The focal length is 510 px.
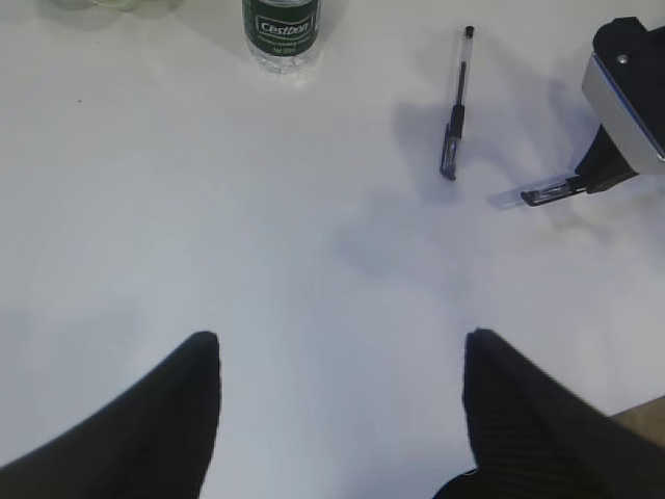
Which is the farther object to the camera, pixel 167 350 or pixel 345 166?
pixel 345 166

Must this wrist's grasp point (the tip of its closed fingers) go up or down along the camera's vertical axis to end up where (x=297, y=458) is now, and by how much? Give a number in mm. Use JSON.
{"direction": "down", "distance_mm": 116}

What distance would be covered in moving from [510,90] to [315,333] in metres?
0.267

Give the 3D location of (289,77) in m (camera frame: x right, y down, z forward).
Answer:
(-0.036, -0.129, 0.427)

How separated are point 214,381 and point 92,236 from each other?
0.970ft

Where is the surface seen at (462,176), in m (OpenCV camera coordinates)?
(0.105, -0.045, 0.412)

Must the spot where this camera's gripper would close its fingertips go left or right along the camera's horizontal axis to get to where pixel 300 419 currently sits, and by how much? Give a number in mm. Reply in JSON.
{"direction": "left", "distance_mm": 24}

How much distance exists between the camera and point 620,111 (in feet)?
0.888

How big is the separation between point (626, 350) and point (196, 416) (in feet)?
1.218

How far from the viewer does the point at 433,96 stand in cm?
43.4

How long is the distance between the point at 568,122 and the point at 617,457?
1.382 feet

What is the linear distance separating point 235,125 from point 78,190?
12.6 cm

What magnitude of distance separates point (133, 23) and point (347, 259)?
0.267 m

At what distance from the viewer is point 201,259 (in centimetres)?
37.1

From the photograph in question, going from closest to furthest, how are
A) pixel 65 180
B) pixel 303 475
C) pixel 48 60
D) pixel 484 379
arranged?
pixel 484 379
pixel 303 475
pixel 65 180
pixel 48 60

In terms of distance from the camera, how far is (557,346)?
37.5cm

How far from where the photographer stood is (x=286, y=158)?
1.321 feet

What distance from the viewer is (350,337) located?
1.191ft

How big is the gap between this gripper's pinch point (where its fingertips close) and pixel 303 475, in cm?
24.7

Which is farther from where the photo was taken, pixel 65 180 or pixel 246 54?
pixel 246 54

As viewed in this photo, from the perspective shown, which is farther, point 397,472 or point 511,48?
point 511,48

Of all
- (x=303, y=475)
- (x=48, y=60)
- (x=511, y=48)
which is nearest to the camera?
(x=303, y=475)

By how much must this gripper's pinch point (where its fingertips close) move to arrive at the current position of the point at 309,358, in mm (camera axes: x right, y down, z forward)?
(-19, 56, 235)

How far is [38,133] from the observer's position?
0.391 metres

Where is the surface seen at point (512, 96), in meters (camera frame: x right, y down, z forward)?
(0.154, -0.116, 0.441)

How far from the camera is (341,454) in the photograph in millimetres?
338

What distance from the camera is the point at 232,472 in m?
0.329
